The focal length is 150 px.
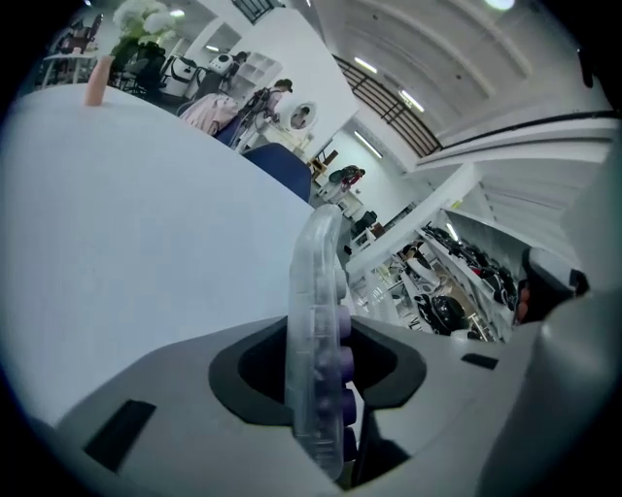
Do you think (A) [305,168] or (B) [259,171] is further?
(A) [305,168]

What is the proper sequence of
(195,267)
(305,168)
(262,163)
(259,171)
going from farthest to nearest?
(305,168) → (262,163) → (259,171) → (195,267)

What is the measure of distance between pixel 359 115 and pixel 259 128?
9.094ft

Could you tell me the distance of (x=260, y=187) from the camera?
0.380 metres

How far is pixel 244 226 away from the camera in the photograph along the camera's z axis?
0.837ft

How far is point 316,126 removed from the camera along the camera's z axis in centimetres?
216.1

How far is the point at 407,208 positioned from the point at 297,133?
421.0 cm

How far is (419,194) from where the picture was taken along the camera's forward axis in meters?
4.104

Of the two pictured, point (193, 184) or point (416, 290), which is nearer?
point (193, 184)

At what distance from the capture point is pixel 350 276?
2.081 meters

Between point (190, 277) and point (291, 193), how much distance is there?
1.402ft

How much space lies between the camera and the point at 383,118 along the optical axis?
2.881 m

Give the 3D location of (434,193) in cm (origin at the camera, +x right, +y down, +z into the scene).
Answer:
(159.0, -69.2, 151.4)

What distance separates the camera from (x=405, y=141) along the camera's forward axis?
297.3 cm

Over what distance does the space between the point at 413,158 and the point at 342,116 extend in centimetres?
241.3

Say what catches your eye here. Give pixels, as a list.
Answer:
- calculator (317, 320)

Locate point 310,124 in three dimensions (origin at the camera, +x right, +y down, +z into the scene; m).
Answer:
(-0.034, -2.156, 2.140)

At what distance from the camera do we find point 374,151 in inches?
152.91
